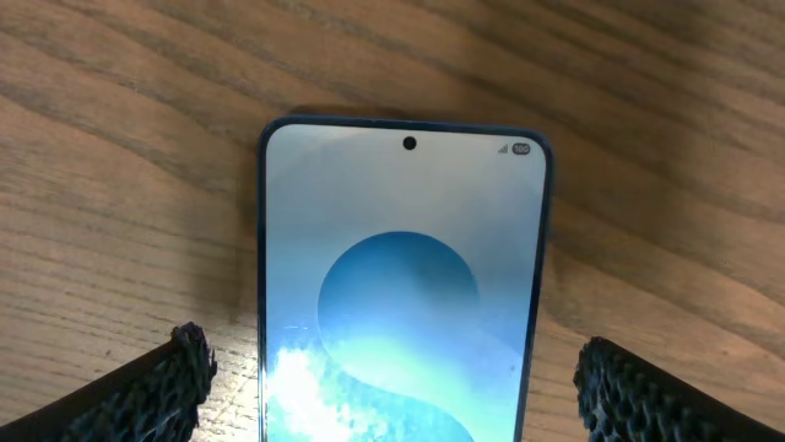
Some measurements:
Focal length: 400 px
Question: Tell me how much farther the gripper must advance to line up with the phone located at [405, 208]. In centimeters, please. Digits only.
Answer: 2.2

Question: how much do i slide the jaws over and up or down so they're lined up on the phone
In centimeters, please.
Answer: 0.3 to the right; 3.0 up

